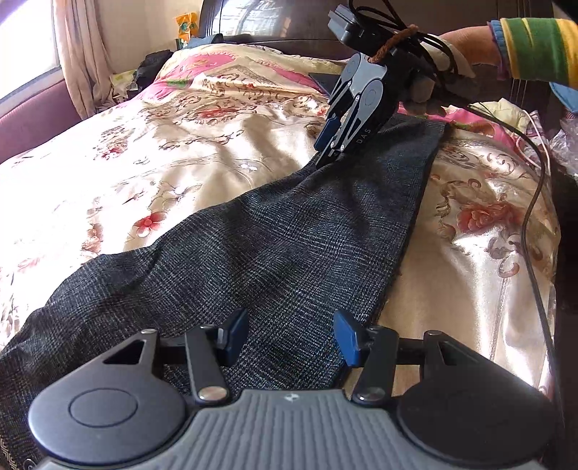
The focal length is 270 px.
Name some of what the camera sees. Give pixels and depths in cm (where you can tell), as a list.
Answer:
- black cable (524, 226)
- dark grey woven pants (253, 246): 21.9 cm
- shiny cream bedspread (119, 163): 40.5 cm

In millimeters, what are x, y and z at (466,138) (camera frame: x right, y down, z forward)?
(311, -205, 376)

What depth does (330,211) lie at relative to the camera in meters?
0.245

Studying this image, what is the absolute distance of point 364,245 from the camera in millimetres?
209

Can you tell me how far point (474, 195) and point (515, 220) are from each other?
0.095 meters

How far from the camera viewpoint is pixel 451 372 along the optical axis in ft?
0.205

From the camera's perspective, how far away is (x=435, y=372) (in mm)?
65

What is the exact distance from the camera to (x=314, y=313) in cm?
17.3

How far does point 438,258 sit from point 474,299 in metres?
0.054

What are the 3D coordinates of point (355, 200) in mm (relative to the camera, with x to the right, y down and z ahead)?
(63, -52, 258)

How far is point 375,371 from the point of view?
0.070 metres

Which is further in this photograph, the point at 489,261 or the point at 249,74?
the point at 249,74

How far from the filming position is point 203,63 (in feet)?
2.288

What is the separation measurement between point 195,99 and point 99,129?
1.021 ft

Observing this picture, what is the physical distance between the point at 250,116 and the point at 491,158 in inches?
18.36

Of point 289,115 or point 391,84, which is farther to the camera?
point 289,115

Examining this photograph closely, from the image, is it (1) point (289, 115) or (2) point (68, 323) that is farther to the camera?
(1) point (289, 115)

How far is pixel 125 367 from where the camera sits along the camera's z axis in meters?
0.063
